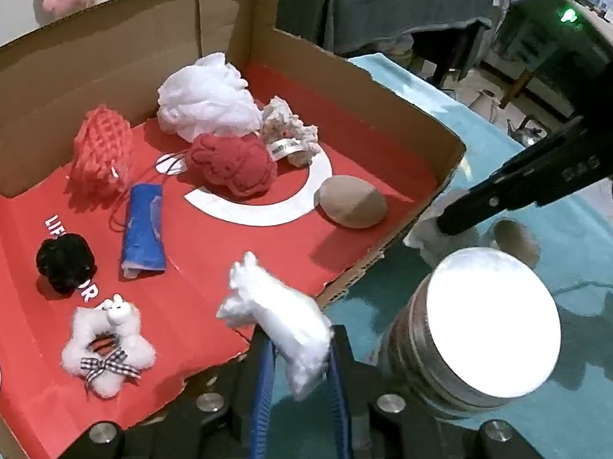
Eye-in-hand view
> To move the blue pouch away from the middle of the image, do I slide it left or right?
left
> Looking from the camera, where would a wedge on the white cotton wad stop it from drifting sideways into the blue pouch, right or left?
left
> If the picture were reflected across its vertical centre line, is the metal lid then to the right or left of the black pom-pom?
left
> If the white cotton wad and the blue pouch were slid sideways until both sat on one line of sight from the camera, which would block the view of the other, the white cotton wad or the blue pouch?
the white cotton wad
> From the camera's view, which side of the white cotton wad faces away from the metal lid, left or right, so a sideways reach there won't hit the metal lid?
left
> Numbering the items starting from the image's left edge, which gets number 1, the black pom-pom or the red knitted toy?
the black pom-pom
